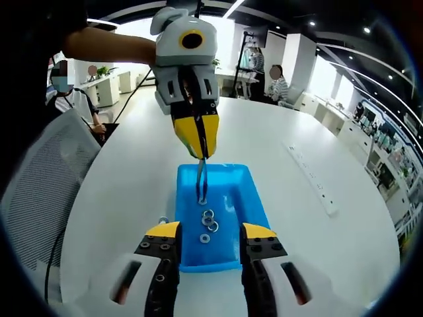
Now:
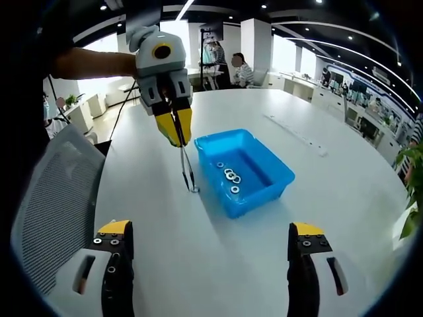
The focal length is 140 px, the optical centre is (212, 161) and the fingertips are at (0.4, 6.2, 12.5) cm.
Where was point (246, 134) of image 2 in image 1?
[246, 172]
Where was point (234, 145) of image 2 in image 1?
[229, 181]
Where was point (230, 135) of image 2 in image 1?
[227, 169]
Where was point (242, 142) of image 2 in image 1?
[240, 179]
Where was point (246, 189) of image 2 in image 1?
[218, 241]
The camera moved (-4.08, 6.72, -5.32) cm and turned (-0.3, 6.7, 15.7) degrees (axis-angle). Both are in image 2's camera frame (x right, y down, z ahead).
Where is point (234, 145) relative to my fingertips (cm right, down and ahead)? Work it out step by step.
Same point in image 1: (229, 181)
Lens distortion: small
Without the rotation = (229, 181) rotated by (0.3, -6.7, -15.7) degrees = (217, 177)
Parallax in y = 177 - 145 = 32 px
Pixels from centre = 177 - 161 = 16 px
Depth = (focal length × move down - pixels from centre × move ahead) / parallax = (140 × 6.72 - 16 × (-5.32)) / 32 = (940.8 - (-85.12)) / 32 = 1025.92 / 32 = 32.1 cm
Right of the camera = (x - centre x) × depth / focal length = (234 - 212) × 32.1 / 140 = 5.0 cm
Down from the camera = (y - centre y) × depth / focal length = (145 - 161) × 32.1 / 140 = -3.7 cm
From the fingertips = (right, down, depth) - fingertips = (5.0, -3.7, 32.1) - (0.4, 6.2, 12.5) = (4.6, -9.9, 19.6) cm
If I closed now, would that point be between the fingertips? no
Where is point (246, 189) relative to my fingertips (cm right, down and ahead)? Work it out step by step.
Same point in image 1: (218, 241)
Lens distortion: too large to triangulate
Depth by eye ≈ 24.4 cm
Right of the camera ≈ 6.1 cm
Down from the camera ≈ 5.0 cm
From the fingertips = (right, down, depth) - fingertips = (6.1, 5.0, 24.4) - (0.4, 6.2, 12.5) = (5.7, -1.2, 11.9) cm
If I closed now, would that point be between the fingertips? no
